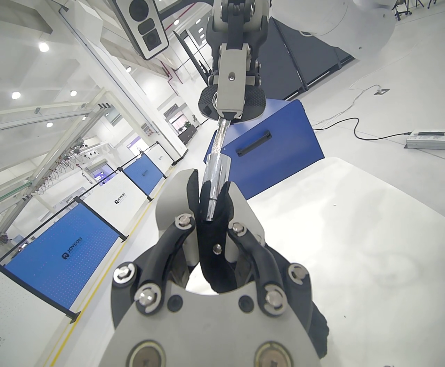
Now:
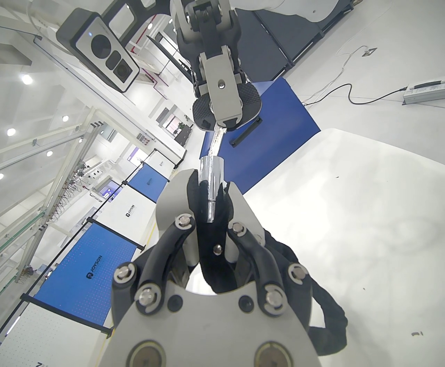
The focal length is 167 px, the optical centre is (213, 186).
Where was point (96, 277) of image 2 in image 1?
[71, 259]
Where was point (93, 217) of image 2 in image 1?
[80, 197]
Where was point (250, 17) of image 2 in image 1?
[275, 34]
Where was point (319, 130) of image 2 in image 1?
[323, 156]
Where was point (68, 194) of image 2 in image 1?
[60, 169]
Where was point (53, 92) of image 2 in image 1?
[66, 65]
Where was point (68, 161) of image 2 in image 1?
[67, 136]
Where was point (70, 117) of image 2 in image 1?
[78, 93]
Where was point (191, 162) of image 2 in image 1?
[190, 161]
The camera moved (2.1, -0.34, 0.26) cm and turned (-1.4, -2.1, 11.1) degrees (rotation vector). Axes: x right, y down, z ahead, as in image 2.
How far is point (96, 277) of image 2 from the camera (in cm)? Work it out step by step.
Same point in image 1: (71, 259)
Lens distortion: too large to triangulate
Depth by eye ≈ 248.9 cm
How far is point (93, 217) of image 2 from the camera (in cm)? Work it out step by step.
Same point in image 1: (80, 197)
Lens distortion: small
Corrected for the turn = (80, 197) rotated by (1.4, 2.1, -11.1) degrees = (94, 217)
Shift in x = 94 − 93 = 1 px, too small to triangulate
Depth by eye ≈ 320.3 cm
